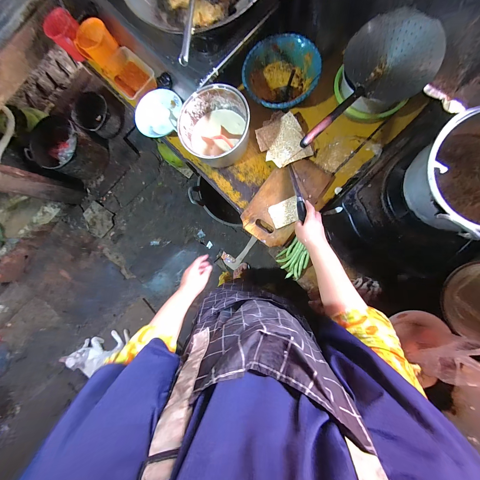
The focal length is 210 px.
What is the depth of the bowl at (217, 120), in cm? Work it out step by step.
Edges: (213, 83), (213, 167)
Physical size ≈ 25.0 cm
Apparent size = 167 - 83 = 84 px
Depth = focal length * physical size / apparent size = 210 * 25.0 / 84 = 62.5 cm
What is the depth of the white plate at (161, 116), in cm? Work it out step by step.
Edges: (158, 88), (157, 138)
Physical size ≈ 16.5 cm
Apparent size = sqrt((158 - 157)^2 + (138 - 88)^2) = 50 px
Depth = focal length * physical size / apparent size = 210 * 16.5 / 50 = 69.3 cm
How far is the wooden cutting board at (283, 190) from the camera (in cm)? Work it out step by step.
Edges: (313, 162), (256, 238)
Physical size ≈ 28.0 cm
Apparent size = sqrt((313 - 256)^2 + (238 - 162)^2) = 95 px
Depth = focal length * physical size / apparent size = 210 * 28.0 / 95 = 61.9 cm
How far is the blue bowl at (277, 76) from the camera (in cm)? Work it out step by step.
Edges: (241, 71), (321, 71)
Physical size ≈ 24.1 cm
Apparent size = 321 - 241 = 80 px
Depth = focal length * physical size / apparent size = 210 * 24.1 / 80 = 63.3 cm
